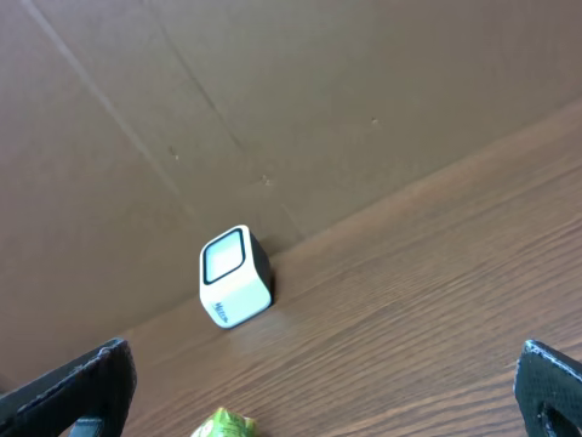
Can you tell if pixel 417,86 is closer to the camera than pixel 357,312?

no

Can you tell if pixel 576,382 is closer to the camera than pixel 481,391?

yes

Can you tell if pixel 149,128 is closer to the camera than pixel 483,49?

no

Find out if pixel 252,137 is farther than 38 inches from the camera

no

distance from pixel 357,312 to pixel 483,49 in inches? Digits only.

15.6

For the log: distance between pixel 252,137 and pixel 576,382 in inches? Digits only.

22.7

